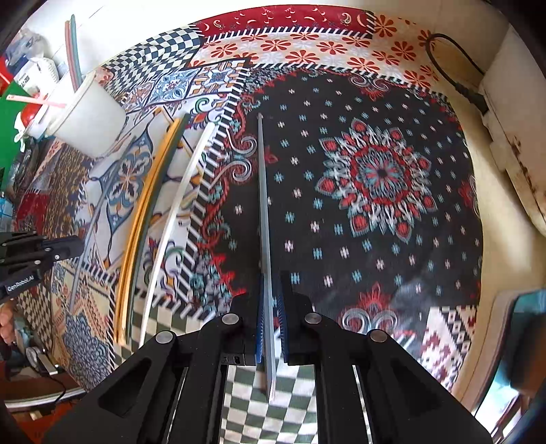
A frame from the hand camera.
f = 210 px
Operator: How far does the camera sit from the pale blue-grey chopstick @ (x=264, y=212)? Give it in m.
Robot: Roughly 0.155 m.
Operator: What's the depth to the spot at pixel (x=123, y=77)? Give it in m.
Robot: Around 0.263 m.
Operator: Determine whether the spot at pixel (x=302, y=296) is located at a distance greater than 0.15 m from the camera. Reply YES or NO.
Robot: NO
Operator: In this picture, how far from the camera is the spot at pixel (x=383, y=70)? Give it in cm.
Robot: Looks like 17.2 cm.
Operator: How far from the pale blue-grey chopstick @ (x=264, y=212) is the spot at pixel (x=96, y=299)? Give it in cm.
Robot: Close to 21.2 cm.
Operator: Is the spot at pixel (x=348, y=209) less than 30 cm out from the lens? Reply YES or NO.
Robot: YES
